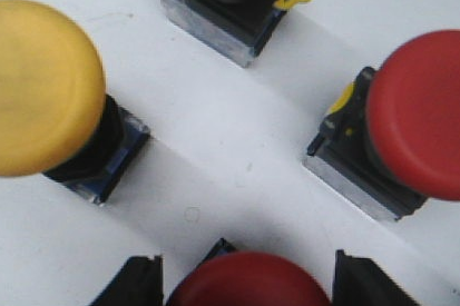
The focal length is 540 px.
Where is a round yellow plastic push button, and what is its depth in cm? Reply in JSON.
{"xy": [11, 87], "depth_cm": 11.2}
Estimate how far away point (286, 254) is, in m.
0.19
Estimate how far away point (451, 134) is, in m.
0.12
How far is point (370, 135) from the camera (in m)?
0.12
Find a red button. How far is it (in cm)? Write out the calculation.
Position in the image: (453, 112)
Endpoints: (453, 30), (453, 199)
Size in pixels = 199 - 30 = 169 px
Real size ≈ 3.8 cm
Distance = focal length · real size / size in pixels = 540 · 3.8 / 169 = 12.1 cm
